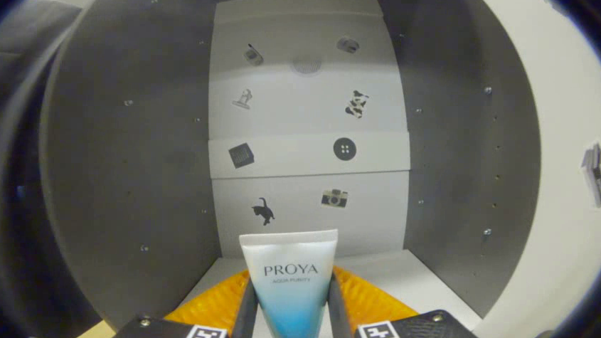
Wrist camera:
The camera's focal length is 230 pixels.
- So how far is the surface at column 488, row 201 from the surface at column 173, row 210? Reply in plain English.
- Just about 358 mm.
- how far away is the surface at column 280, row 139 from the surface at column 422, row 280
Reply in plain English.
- Around 331 mm.
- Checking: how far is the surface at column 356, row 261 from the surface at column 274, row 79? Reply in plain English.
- ~385 mm
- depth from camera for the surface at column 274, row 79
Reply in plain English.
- Looks like 386 mm.
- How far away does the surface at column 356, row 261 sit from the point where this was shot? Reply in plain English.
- Its depth is about 350 mm.
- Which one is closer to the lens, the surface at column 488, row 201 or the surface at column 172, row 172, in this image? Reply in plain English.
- The surface at column 488, row 201.
